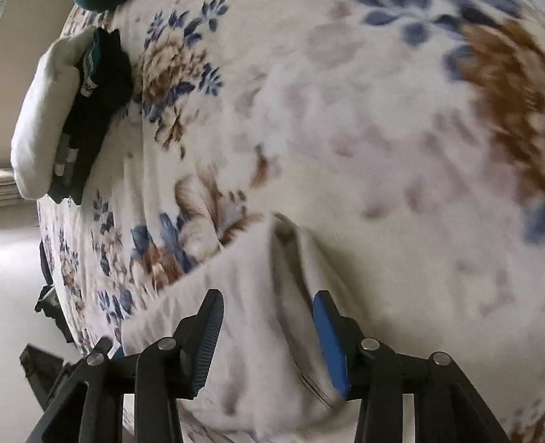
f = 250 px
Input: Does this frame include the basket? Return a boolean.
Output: False
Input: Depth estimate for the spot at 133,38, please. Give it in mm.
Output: 285
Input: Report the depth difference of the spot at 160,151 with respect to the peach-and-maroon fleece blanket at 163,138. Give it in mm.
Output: Not visible
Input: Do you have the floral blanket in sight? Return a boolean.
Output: True
